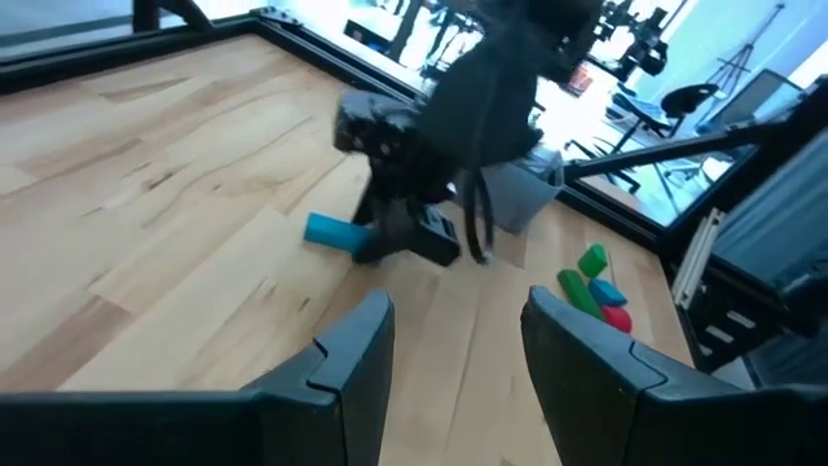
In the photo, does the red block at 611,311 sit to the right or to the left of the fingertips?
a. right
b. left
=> a
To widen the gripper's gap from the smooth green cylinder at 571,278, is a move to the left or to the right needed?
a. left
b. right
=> a
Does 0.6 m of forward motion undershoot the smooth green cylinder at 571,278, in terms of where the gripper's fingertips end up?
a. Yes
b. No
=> b
